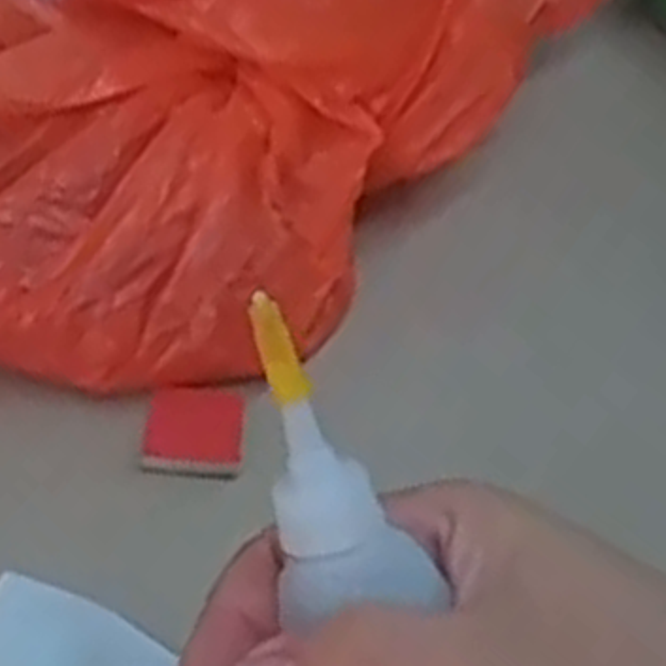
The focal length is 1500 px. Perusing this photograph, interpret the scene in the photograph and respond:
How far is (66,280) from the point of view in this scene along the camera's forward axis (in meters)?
0.351

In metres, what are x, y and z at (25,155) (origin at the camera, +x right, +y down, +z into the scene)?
(-0.074, -0.043, 0.359)

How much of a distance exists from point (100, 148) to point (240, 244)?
4.2 centimetres

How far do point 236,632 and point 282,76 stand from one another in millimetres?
187

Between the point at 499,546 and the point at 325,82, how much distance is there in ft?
0.572

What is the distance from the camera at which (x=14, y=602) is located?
1.054ft

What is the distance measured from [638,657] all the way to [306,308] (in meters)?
0.156

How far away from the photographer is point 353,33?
38.5 cm

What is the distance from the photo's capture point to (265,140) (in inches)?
15.10

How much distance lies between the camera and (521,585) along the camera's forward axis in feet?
0.811

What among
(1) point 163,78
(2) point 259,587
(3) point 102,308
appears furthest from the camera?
(1) point 163,78

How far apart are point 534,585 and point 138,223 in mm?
155

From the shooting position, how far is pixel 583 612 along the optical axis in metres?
0.246

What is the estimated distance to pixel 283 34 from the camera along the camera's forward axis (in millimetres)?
385

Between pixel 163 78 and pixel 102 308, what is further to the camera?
pixel 163 78

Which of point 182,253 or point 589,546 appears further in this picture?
point 182,253

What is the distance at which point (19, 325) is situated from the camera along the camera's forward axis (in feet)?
1.141

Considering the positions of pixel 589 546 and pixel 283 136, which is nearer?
pixel 589 546

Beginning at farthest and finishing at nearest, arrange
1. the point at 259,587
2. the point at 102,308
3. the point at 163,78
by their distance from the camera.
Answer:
the point at 163,78 → the point at 102,308 → the point at 259,587

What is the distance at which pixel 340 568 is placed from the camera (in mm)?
242

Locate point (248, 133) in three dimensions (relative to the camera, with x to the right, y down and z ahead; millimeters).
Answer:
(-22, -51, 383)

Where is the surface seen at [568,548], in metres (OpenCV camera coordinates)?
(0.041, 0.037, 0.258)
